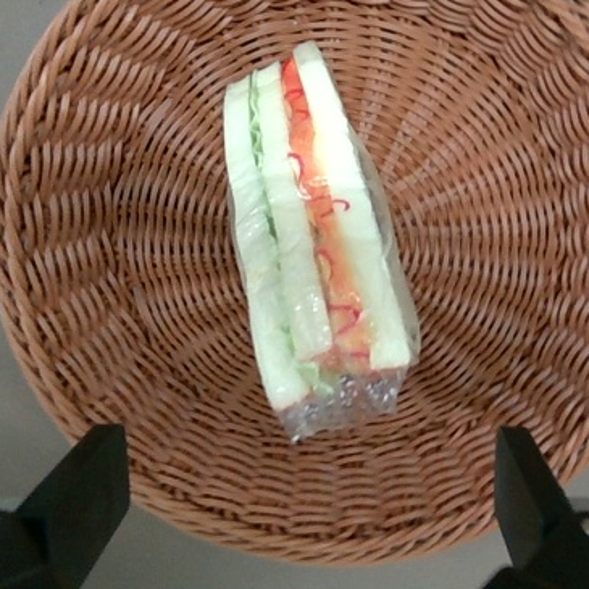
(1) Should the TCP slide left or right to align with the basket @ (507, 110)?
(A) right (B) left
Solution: A
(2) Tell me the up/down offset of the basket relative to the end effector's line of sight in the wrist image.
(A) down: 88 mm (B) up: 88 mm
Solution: B
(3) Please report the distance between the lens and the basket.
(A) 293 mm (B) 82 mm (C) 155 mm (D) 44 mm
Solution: A
